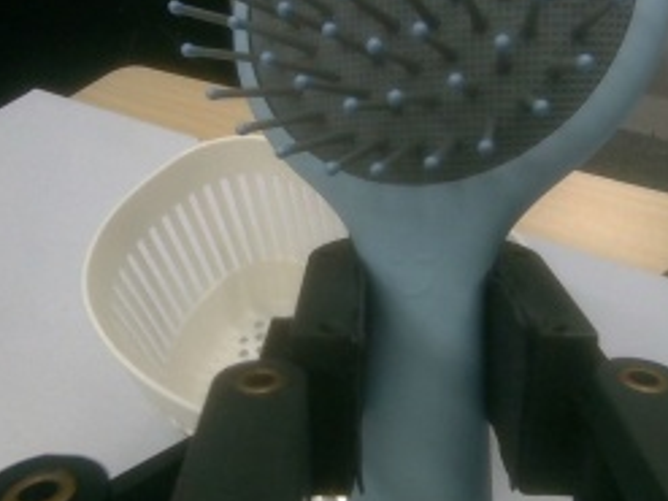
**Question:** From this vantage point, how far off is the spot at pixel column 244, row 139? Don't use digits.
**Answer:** two hundred fifty-five millimetres

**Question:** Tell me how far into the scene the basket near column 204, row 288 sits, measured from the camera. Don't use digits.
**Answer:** two hundred eighty-three millimetres

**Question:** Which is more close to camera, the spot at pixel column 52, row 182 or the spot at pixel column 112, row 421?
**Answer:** the spot at pixel column 112, row 421

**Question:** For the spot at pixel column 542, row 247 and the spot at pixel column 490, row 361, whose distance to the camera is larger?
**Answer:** the spot at pixel column 542, row 247

